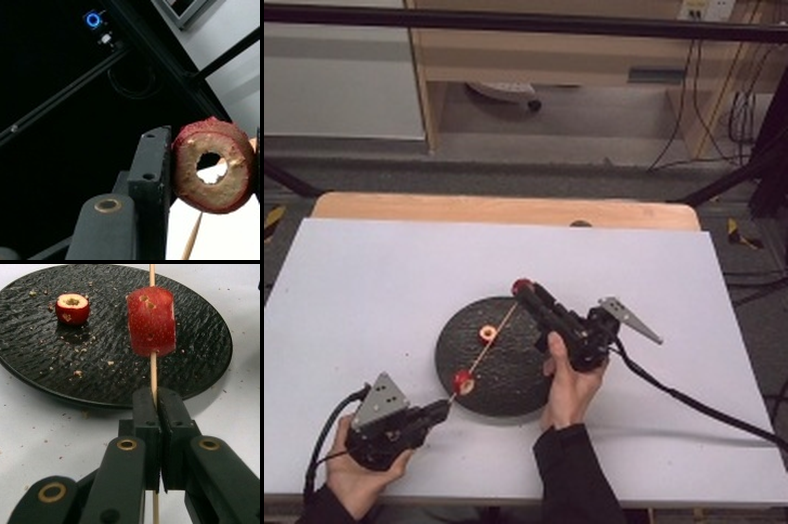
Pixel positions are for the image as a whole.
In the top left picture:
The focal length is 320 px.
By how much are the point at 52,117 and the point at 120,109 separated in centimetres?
28.7

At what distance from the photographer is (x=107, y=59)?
1.439 meters

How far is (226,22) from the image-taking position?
1.446 metres

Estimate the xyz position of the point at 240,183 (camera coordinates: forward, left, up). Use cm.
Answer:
(9.4, -3.4, -1.7)

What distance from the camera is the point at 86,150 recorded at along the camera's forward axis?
1.321 metres

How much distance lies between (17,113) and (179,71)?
27.30 inches

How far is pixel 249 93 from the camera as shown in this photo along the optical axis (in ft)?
5.225

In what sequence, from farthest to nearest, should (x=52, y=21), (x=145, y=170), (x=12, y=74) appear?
(x=52, y=21) → (x=12, y=74) → (x=145, y=170)

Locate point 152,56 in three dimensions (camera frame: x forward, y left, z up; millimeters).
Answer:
(1428, -106, 323)

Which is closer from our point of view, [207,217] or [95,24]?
[207,217]

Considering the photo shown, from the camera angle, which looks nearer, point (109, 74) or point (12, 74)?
point (12, 74)

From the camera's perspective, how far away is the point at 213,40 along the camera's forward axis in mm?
1540

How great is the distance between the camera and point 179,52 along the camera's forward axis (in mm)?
1514

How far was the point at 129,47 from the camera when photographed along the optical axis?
1475 millimetres

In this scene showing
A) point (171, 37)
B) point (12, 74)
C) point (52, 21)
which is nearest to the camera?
point (12, 74)

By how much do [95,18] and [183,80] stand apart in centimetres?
47.2

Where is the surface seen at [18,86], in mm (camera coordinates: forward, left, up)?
(1265, 397, 159)

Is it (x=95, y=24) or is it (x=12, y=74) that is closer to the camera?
(x=12, y=74)

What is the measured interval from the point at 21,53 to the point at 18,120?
0.259m

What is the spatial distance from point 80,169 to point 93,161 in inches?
2.39

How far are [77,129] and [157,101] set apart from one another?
0.401 meters

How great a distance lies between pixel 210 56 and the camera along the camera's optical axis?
62.96 inches

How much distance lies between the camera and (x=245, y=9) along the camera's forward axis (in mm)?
1353
